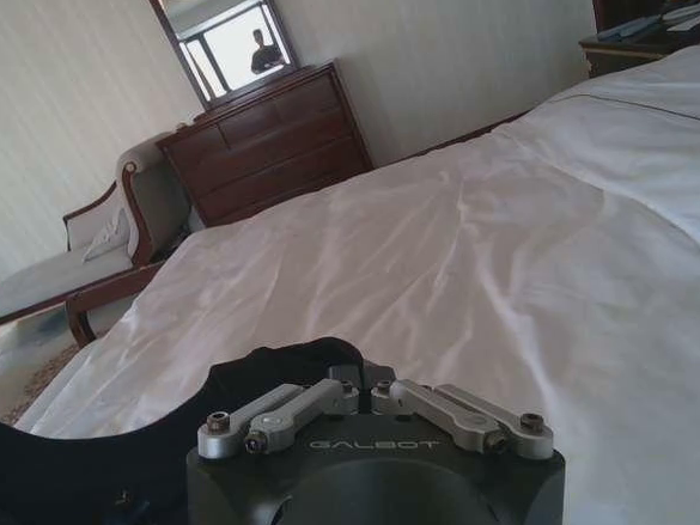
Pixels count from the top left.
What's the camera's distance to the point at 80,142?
approximately 314 cm
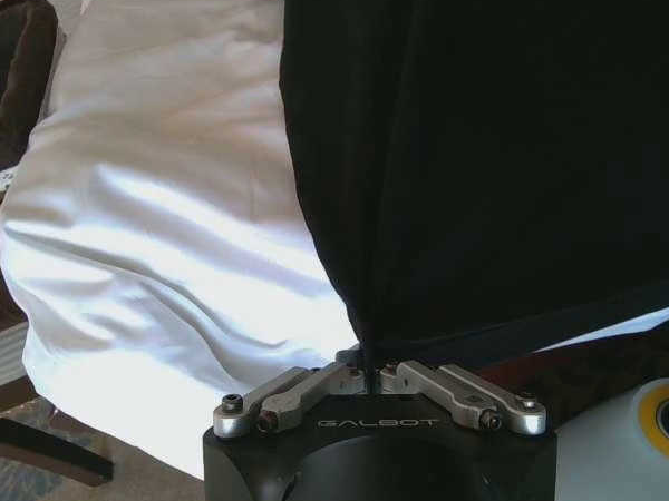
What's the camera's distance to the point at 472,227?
approximately 26 cm
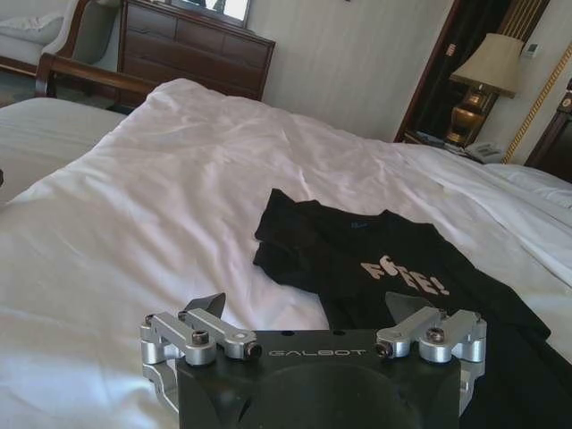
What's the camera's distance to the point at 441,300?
approximately 54 cm
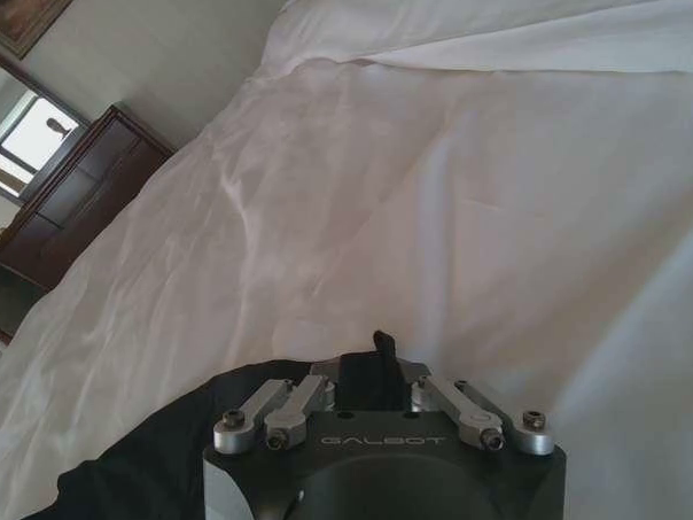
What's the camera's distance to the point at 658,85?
approximately 20 cm
